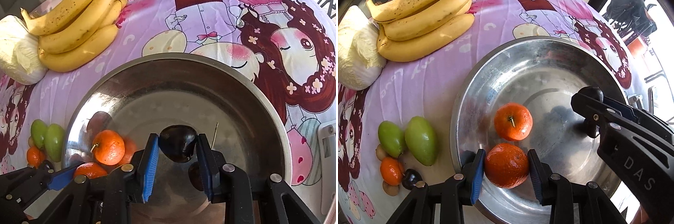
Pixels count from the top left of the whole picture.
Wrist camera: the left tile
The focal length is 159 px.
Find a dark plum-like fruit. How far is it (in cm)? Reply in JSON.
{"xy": [178, 142], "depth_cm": 10.5}
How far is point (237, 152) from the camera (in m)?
0.14
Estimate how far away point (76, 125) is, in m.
0.16
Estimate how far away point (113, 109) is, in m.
0.18
